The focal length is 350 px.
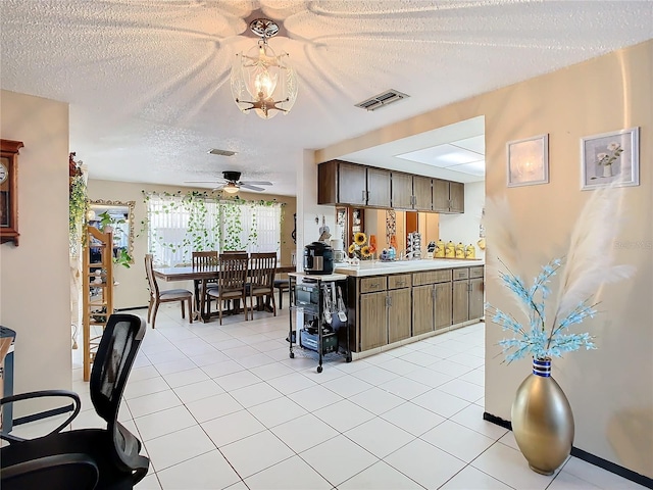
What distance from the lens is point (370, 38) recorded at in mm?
1813

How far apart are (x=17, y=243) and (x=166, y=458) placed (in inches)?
70.1

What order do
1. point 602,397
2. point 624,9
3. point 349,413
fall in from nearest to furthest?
point 624,9 → point 602,397 → point 349,413

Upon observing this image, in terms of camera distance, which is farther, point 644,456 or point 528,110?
point 528,110

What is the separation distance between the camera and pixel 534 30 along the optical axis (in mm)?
1749

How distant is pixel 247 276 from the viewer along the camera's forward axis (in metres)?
5.43

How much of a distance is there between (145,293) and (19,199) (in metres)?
4.27

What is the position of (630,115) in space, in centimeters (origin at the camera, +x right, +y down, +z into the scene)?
(160, -68, 186)

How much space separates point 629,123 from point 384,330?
270cm

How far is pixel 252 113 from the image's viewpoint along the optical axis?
2898 millimetres

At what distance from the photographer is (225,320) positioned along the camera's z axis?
5473mm

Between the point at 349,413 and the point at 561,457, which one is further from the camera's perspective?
the point at 349,413

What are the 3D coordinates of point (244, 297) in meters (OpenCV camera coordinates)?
(-1.24, 0.79, 5.35)

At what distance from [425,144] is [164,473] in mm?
3162

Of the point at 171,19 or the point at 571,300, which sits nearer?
the point at 171,19

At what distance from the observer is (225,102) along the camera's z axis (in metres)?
2.66

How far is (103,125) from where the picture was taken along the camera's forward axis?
3168 millimetres

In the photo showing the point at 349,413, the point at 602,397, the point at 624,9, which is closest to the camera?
the point at 624,9

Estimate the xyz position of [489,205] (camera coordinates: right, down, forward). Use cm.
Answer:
(115, -28, 250)

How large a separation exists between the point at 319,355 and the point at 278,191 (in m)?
4.74

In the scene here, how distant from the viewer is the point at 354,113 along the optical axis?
116 inches

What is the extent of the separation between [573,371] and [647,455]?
47 cm

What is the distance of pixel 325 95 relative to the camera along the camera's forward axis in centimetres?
254
